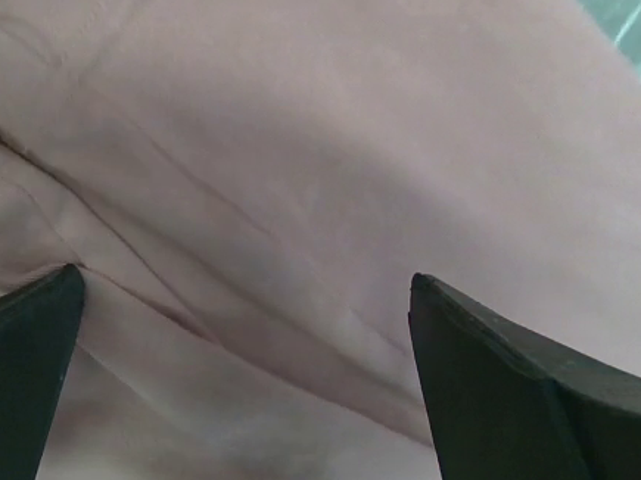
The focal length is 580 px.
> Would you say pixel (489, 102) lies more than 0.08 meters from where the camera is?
yep
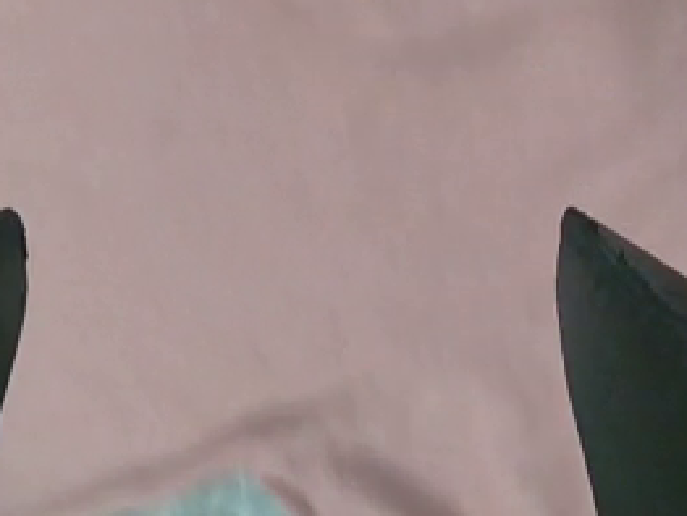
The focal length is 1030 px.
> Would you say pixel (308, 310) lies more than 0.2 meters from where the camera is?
yep
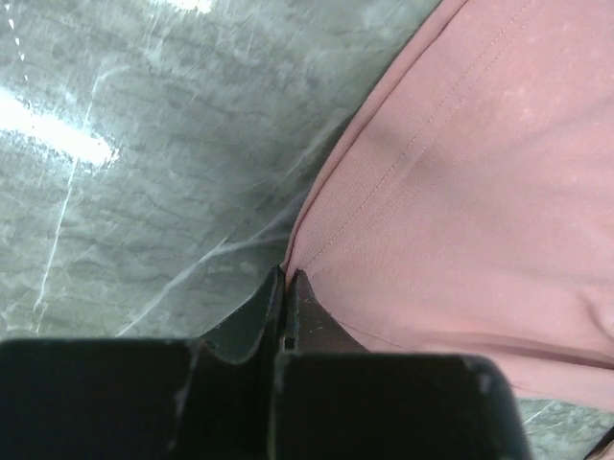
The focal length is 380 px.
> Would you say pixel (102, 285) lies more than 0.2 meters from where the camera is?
nope
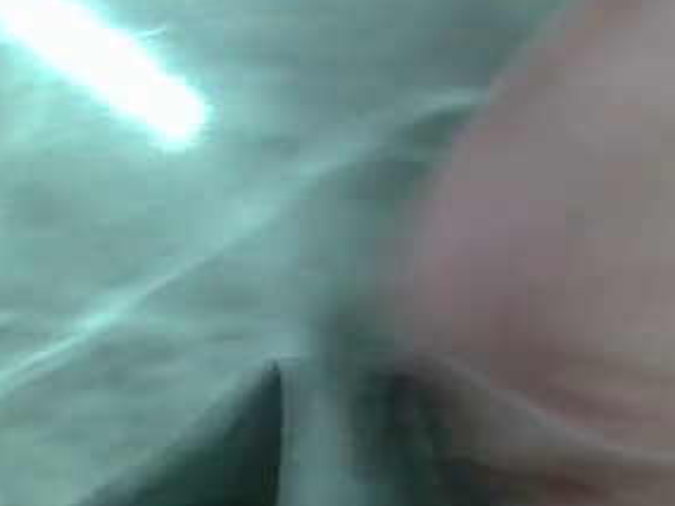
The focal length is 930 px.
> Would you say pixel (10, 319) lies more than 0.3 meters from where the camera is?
nope
